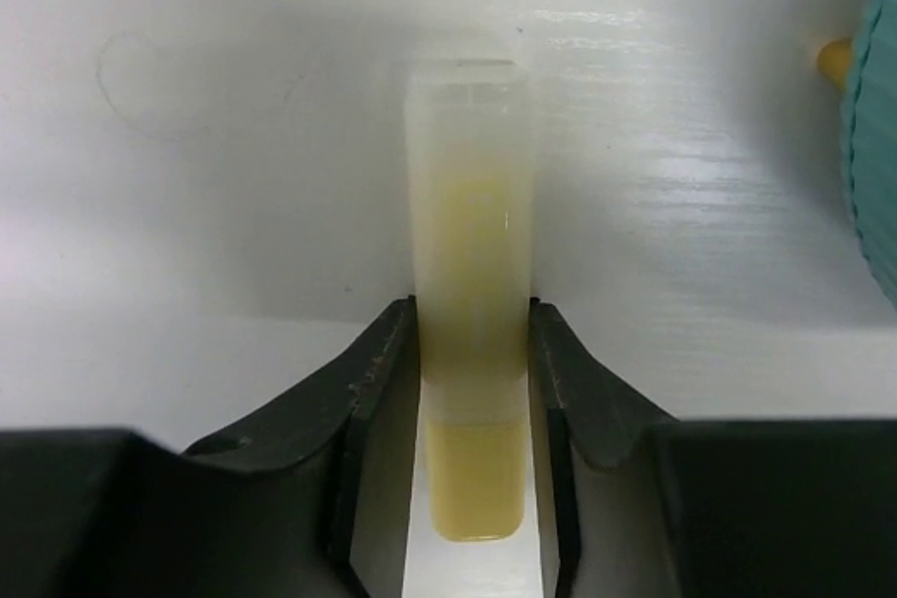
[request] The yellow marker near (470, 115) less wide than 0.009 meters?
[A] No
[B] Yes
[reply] A
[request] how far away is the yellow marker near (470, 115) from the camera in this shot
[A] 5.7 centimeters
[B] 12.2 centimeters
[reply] B
